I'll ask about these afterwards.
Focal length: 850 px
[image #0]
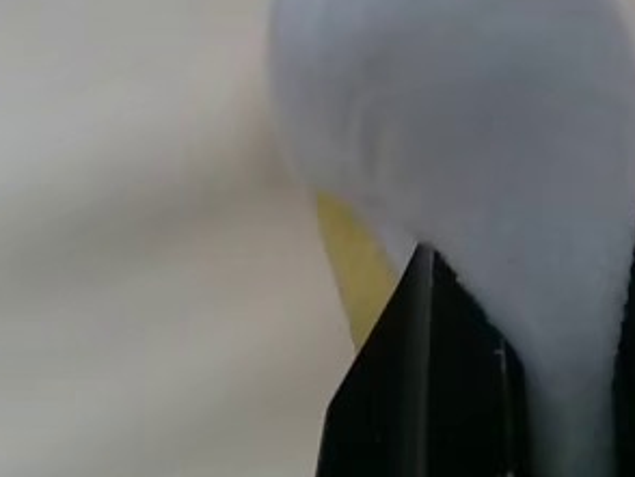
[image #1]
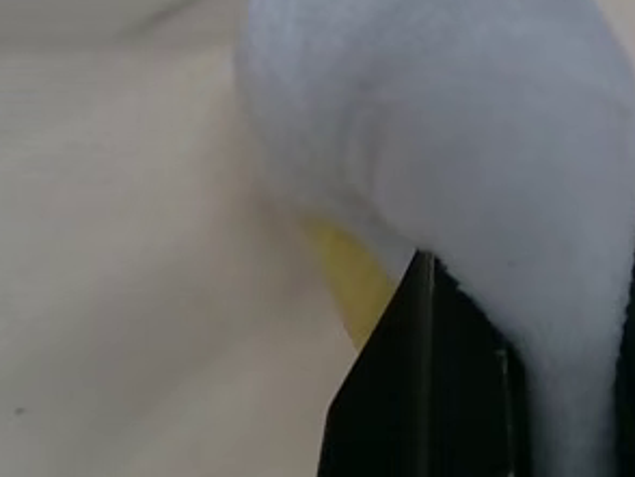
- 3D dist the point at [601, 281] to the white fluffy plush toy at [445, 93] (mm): 21
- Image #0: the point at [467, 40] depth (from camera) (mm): 81
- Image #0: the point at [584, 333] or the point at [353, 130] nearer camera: point at [584, 333]
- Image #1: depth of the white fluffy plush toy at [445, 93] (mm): 73
